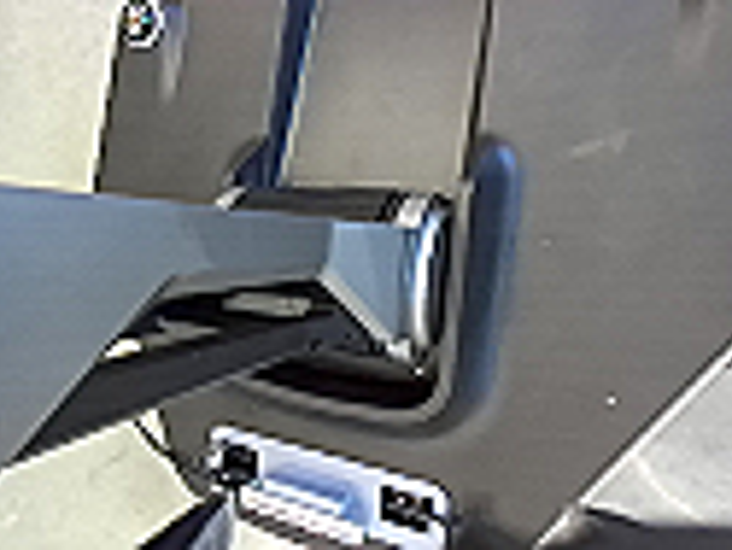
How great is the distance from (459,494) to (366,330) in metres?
0.165

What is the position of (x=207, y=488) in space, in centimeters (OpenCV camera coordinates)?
(-15.0, 20.4, 49.3)

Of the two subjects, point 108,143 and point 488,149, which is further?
point 108,143

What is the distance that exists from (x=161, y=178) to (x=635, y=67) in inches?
16.90

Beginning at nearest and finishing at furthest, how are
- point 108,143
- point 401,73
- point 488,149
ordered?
point 488,149 < point 401,73 < point 108,143

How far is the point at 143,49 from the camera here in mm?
552

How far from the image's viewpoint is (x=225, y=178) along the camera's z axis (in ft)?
1.617

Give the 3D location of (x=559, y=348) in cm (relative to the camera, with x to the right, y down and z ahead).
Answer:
(13.1, 5.0, 37.2)

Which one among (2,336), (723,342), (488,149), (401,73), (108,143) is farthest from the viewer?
(108,143)

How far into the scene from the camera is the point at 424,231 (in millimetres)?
341

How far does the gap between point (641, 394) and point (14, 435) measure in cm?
35.2

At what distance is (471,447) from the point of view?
388mm

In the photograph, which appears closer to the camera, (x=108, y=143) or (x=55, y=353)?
(x=55, y=353)

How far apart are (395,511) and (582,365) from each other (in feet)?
0.582

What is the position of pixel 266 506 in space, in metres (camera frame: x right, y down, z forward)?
(-0.082, 0.190, 0.430)

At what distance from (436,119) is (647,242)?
0.635ft

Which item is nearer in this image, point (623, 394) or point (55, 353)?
point (55, 353)

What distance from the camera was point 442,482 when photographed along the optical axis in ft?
1.303

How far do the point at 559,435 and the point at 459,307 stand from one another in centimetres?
11.0

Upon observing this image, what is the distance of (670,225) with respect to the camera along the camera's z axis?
0.361 metres

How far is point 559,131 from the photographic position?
388 millimetres

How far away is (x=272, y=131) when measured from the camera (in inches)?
19.50

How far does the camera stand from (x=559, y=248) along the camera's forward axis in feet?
1.243
